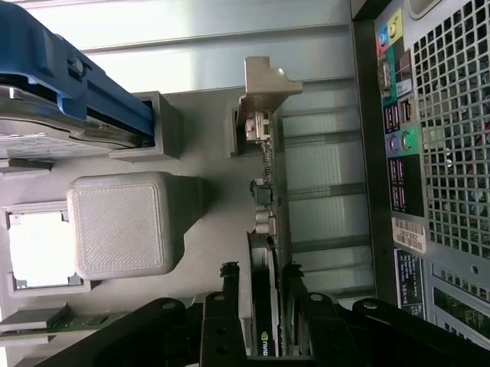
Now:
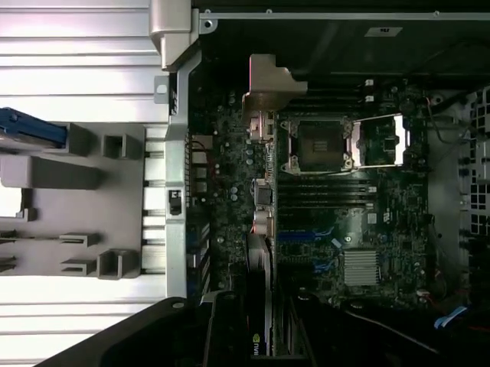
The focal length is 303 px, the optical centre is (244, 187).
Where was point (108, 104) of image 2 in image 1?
[205, 58]
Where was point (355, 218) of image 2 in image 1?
out of view
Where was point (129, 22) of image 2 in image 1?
out of view
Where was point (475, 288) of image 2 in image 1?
out of view
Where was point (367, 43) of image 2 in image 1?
out of view
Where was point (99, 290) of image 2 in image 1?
out of view
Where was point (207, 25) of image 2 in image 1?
out of view
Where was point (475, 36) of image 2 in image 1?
out of view
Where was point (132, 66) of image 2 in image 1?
out of view
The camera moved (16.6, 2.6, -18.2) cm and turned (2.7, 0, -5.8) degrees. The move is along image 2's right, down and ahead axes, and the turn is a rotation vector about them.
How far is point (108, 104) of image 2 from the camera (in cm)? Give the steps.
Match in image 1: (205, 58)
Lens distortion: small
Corrected for the turn = (205, 58) rotated by (-2.7, 0, 5.8) degrees = (218, 71)
Parallax in x = 218 - 108 = 110 px
Pixels from centre = 218 - 244 = -26 px
Depth = (focal length · move right - pixels from centre · move ahead) / parallax = (303 · 16.6 - (-26) · (-18.2)) / 110 = (5029.8 - 473.2) / 110 = 4556.6 / 110 = 41.4 cm
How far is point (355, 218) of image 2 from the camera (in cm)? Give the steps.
Match in image 1: out of view, so can't triangulate
Depth by eye ≈ 39.1 cm
